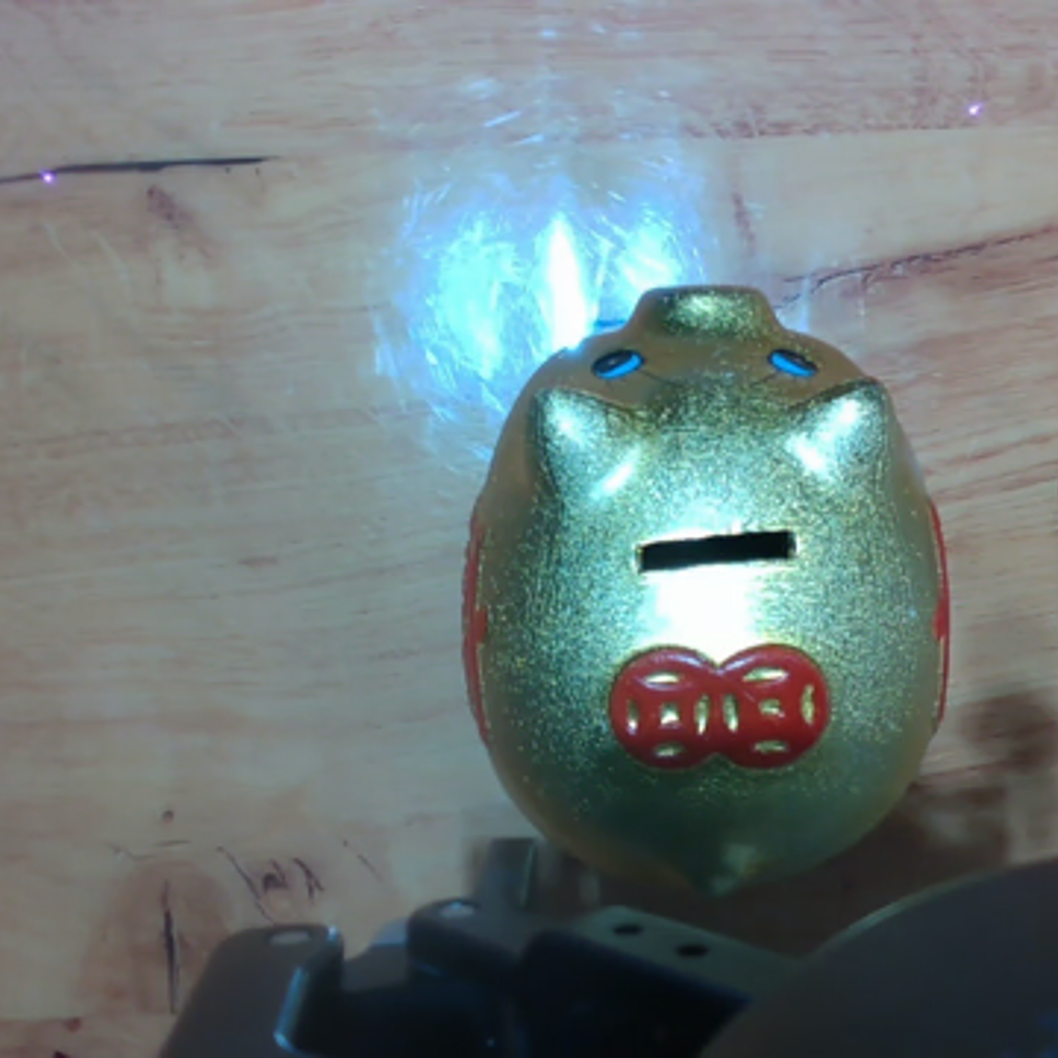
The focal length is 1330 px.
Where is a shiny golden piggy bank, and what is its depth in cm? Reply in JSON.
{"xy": [706, 571], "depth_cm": 30.7}
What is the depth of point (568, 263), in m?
0.424
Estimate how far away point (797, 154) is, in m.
0.422
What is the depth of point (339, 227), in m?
0.424
